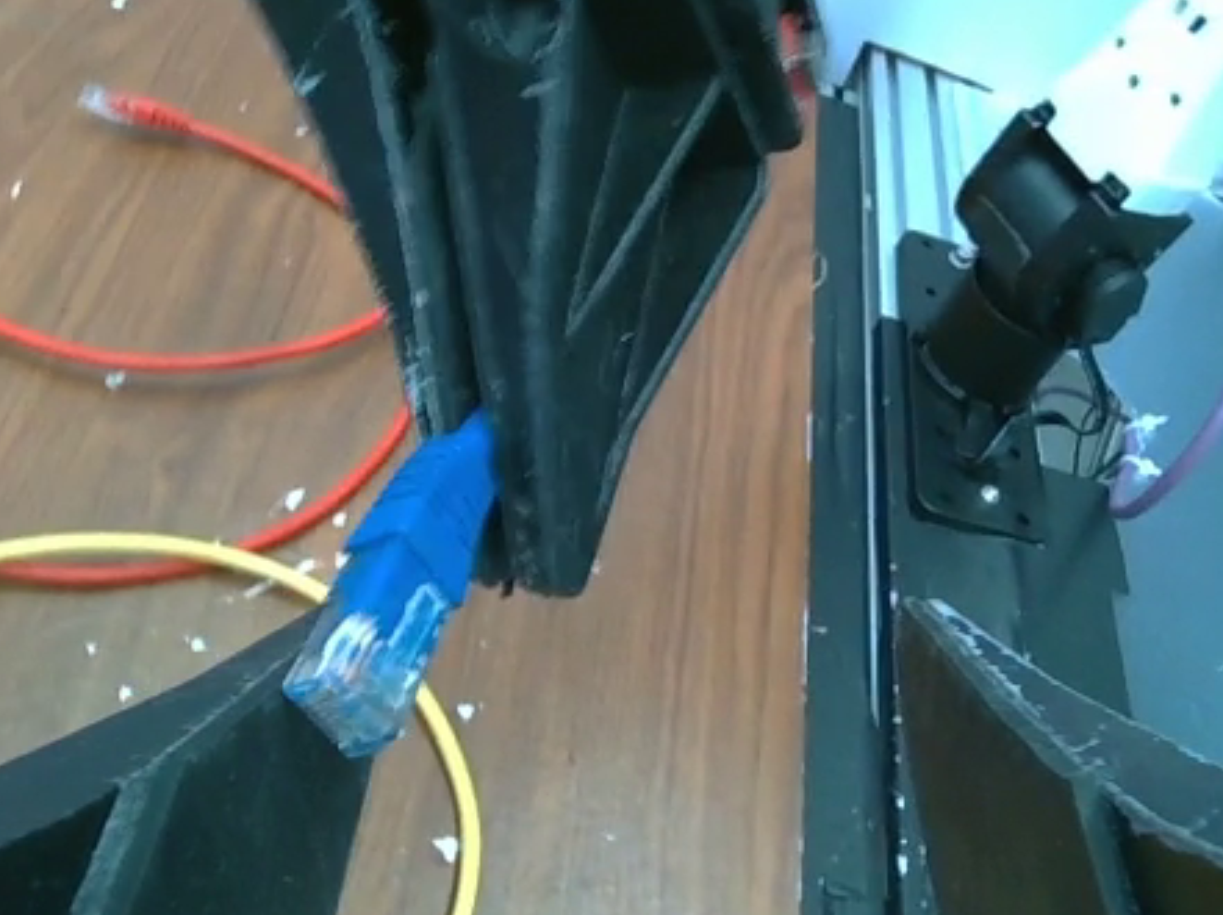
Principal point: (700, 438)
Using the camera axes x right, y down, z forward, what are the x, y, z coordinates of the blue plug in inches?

[-1.4, 1.0, 4.4]

